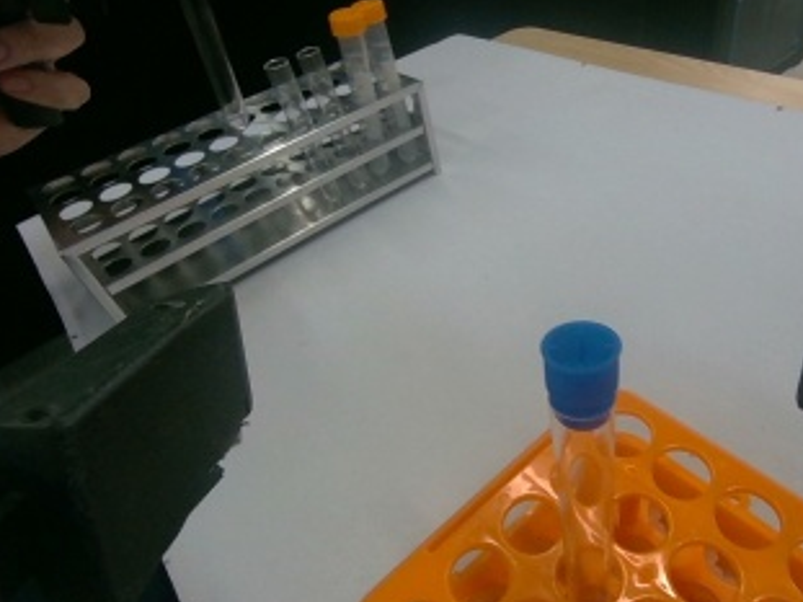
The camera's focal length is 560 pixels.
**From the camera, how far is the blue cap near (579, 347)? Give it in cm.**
11.7 centimeters

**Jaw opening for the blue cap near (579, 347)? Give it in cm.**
1.4 centimeters

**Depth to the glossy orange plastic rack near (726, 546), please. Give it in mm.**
159 millimeters

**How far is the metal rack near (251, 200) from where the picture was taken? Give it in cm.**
36.0 centimeters

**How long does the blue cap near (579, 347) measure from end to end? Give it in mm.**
22 millimeters

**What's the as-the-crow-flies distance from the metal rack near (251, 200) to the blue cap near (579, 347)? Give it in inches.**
12.0 inches

